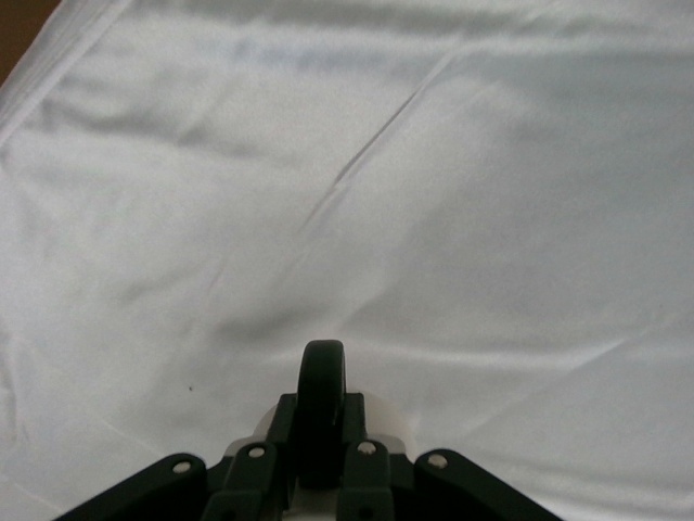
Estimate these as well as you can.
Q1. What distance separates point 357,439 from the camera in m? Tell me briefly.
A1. Maybe 0.124 meters.

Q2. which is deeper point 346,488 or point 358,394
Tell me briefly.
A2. Point 358,394, by depth.

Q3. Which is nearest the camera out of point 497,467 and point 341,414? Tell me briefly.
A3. Looks like point 341,414.

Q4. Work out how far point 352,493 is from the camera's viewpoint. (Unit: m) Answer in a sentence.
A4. It's 0.091 meters away.

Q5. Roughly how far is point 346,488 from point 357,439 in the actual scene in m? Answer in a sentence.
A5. It's about 0.031 meters.

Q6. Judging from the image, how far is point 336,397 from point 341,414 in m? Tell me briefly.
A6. Around 0.006 meters.

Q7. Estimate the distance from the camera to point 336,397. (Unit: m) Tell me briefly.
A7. About 0.132 meters from the camera.

